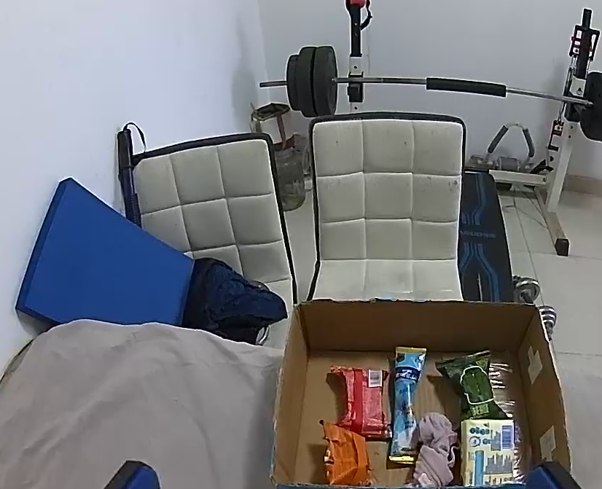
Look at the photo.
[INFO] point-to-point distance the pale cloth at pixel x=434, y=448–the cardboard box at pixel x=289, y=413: 7.2 inches
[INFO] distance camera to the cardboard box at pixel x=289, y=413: 20.5 inches
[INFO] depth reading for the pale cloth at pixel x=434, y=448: 18.8 inches
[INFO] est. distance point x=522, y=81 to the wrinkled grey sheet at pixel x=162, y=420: 82.7 inches
